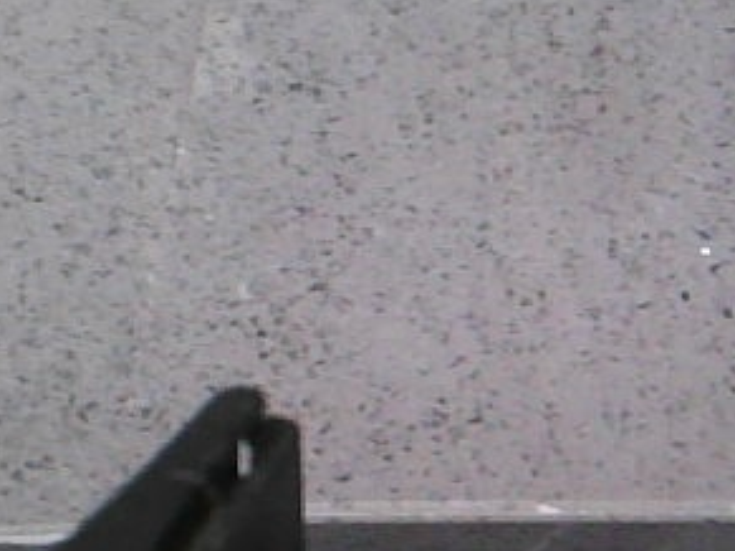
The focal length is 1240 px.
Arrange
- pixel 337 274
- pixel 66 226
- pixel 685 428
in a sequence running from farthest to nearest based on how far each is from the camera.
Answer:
1. pixel 66 226
2. pixel 337 274
3. pixel 685 428

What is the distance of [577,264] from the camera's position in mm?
286

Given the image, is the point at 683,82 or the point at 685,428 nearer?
the point at 685,428

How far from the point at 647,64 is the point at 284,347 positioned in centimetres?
11.4

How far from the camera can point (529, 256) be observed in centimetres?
28.9

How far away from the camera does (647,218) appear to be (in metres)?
0.29

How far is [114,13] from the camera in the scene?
1.153 ft

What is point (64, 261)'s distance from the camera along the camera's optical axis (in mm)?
317

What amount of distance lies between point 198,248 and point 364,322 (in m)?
0.05

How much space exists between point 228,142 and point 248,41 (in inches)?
1.27

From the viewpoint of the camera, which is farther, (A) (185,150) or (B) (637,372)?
(A) (185,150)

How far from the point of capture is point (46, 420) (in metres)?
0.30

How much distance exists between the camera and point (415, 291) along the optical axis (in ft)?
0.96

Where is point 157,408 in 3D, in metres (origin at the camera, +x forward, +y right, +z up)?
(0.294, -0.047, -0.029)

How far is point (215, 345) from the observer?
0.976 ft

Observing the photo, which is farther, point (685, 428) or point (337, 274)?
point (337, 274)

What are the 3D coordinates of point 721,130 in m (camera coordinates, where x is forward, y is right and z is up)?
(0.293, 0.085, 0.035)

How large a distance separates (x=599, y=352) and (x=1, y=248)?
0.496 ft

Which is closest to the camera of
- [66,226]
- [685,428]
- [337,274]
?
[685,428]

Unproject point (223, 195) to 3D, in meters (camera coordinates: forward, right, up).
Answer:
(0.316, -0.036, 0.020)

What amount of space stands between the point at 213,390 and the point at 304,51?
0.311 feet

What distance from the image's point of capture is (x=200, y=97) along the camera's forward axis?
331mm

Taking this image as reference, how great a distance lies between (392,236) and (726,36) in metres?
0.10
